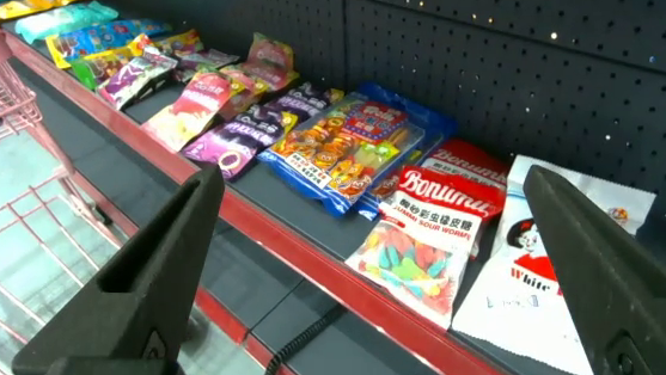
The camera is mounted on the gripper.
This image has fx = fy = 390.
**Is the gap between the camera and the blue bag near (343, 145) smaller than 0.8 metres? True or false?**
true

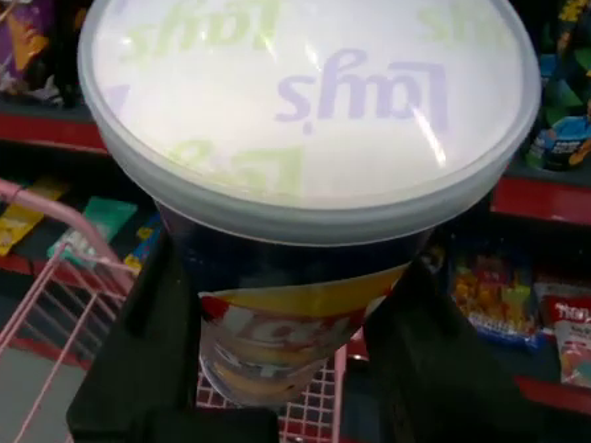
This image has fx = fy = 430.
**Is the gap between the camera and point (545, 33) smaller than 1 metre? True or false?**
true

